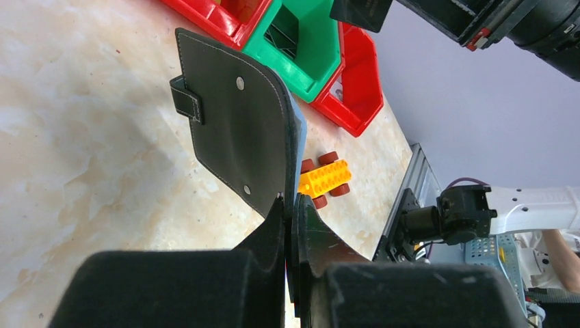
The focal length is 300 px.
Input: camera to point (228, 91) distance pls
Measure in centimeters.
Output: 16.5 centimetres
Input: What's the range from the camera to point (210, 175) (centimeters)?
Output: 28.5 centimetres
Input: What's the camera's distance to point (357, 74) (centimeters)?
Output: 53.3 centimetres
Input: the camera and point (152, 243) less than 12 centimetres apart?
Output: no
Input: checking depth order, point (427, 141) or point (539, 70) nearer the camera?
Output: point (539, 70)
